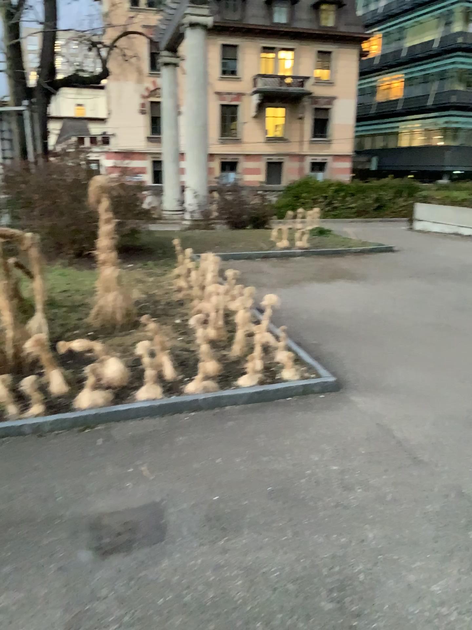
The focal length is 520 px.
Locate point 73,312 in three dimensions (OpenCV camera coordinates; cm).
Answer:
(-154, 4, 497)

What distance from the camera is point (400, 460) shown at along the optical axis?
2.71 meters

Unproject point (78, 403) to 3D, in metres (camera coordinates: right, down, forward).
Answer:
(-1.01, 0.62, 3.38)

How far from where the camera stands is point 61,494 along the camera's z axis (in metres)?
2.50

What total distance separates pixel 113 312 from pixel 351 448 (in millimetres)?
2574

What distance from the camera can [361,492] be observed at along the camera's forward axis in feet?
8.04

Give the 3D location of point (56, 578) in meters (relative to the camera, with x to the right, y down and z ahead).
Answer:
(-0.67, 1.02, 1.97)

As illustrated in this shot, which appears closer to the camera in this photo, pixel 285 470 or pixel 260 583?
pixel 260 583

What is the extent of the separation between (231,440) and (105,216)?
2431 mm

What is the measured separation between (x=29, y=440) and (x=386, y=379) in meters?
2.40

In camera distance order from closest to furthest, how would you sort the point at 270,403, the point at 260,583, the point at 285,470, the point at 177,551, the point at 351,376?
the point at 260,583
the point at 177,551
the point at 285,470
the point at 270,403
the point at 351,376

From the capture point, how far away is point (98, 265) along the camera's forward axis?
4590 mm

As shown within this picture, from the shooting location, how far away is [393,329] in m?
4.78

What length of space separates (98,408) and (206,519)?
1.27 metres

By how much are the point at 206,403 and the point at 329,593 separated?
166 cm

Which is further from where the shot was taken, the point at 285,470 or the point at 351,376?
the point at 351,376

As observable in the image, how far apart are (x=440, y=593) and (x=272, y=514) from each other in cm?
74

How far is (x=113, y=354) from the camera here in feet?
11.3

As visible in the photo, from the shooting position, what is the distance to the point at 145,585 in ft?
6.34

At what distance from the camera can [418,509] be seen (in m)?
2.32

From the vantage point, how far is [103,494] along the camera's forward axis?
2.50 meters

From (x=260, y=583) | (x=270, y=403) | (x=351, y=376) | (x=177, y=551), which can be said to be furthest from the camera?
(x=351, y=376)

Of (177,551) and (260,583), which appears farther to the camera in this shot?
(177,551)
